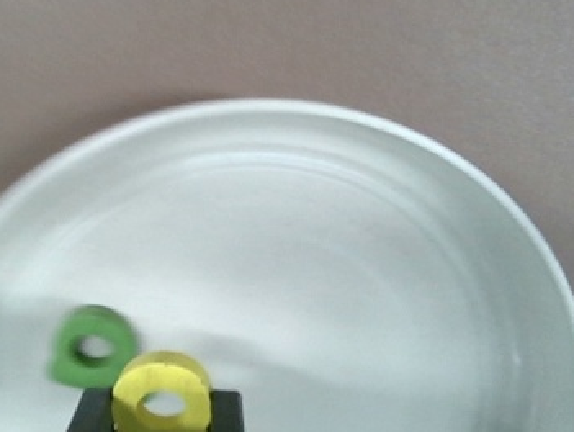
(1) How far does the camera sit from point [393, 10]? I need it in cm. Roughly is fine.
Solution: Approximately 19 cm.
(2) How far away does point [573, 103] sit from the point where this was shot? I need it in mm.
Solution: I'd estimate 203 mm.
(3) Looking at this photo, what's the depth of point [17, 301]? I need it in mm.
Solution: About 174 mm.
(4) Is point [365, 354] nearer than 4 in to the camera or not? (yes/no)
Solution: No.
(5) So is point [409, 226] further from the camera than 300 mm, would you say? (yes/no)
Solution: No.
